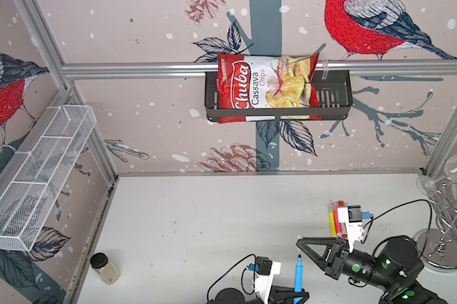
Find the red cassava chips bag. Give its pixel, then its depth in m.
(252, 88), 0.899 m
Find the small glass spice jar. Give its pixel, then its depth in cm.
(108, 272), 91.8 cm
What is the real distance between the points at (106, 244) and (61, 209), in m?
0.169
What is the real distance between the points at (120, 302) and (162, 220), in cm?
28.8
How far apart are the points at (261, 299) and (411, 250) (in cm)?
30.5
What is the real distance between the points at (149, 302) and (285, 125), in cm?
70.7
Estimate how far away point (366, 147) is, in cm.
121.1
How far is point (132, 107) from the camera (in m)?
1.071
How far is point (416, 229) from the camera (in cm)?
107.1
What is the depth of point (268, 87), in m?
0.897
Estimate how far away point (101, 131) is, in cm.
112.9
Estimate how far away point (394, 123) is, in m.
1.125
